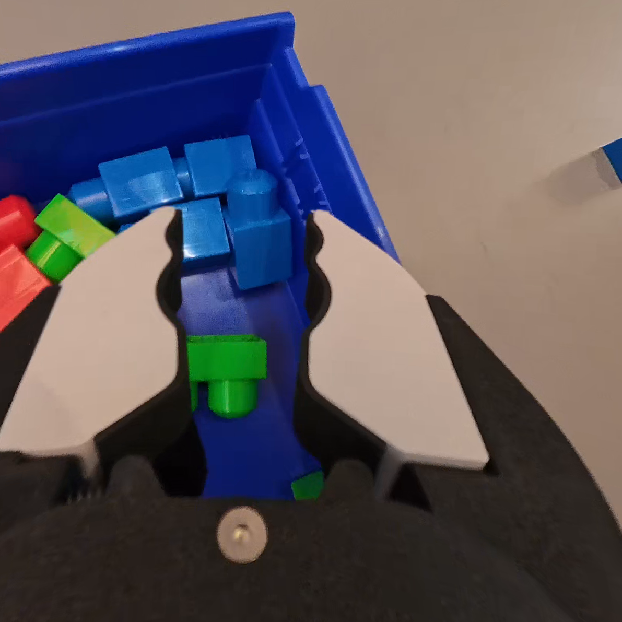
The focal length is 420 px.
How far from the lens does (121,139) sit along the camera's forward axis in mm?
190

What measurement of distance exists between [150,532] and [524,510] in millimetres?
49

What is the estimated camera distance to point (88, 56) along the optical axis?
0.134m

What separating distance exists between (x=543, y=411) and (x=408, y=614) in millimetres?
42

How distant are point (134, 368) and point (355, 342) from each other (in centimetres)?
4.1

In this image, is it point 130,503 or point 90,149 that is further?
point 90,149

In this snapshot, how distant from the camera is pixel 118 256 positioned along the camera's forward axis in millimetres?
95

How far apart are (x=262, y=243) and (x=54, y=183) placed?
118 millimetres

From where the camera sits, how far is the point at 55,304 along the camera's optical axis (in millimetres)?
80

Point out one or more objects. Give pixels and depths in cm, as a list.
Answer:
- green block (225, 367): 21.2 cm
- blue bin (27, 91): 13.5 cm
- blue block (260, 243): 21.0 cm

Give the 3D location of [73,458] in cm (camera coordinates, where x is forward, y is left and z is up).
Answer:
(6.1, 3.5, -2.1)

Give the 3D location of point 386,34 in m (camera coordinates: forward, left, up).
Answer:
(0.290, -0.053, 0.204)

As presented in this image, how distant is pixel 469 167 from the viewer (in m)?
0.304

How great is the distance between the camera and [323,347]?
0.271 ft

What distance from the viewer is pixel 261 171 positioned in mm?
203

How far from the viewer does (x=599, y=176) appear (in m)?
0.336
